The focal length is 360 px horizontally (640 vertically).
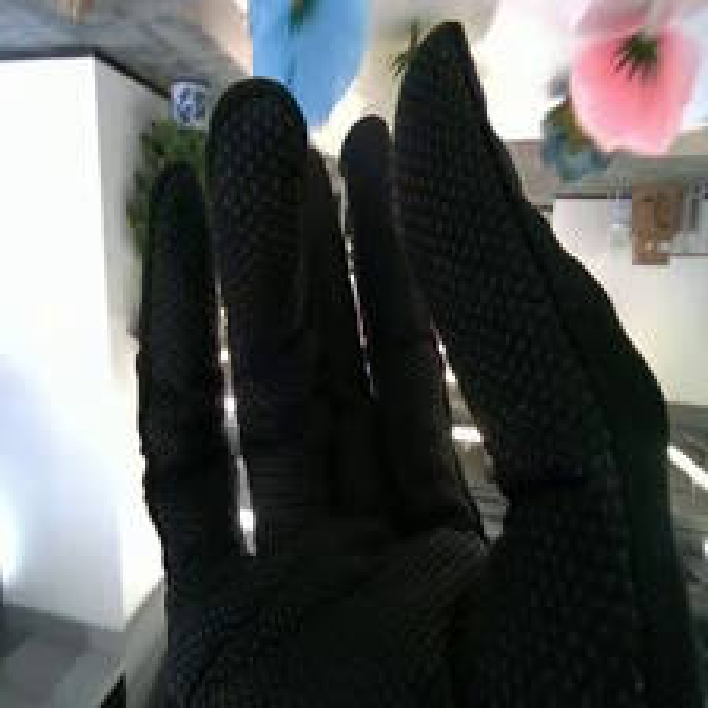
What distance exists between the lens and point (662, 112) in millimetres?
151

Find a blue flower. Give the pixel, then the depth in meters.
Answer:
(308, 48), 0.118 meters

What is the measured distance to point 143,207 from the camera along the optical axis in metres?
2.637

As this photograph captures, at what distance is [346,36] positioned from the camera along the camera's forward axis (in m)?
0.123

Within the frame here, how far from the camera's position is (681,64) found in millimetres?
150

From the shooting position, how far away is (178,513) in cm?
9.2

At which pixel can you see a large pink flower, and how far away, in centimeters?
(640, 80), 15.2 centimeters
